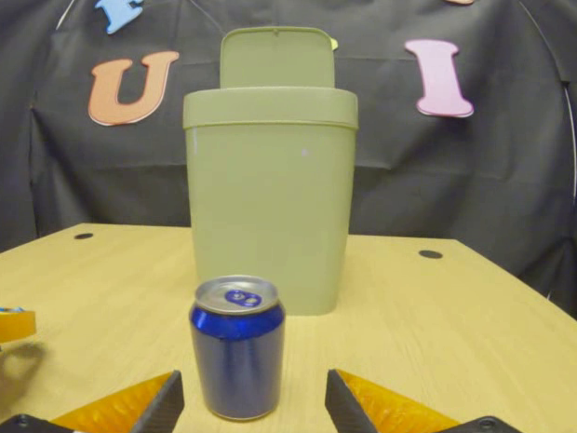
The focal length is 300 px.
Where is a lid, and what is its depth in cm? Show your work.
Position in the image: (234, 295)
Edges: (195, 294), (277, 294)
Apparent size = 277 − 195 = 82 px
True size ≈ 5.5 cm
Depth = focal length × true size / apparent size = 300 × 5.5 / 82 = 20.1 cm
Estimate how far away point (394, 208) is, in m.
0.739
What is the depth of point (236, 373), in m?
0.180
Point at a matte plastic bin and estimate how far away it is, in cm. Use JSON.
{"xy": [271, 125], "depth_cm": 29.2}
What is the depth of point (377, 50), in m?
0.614
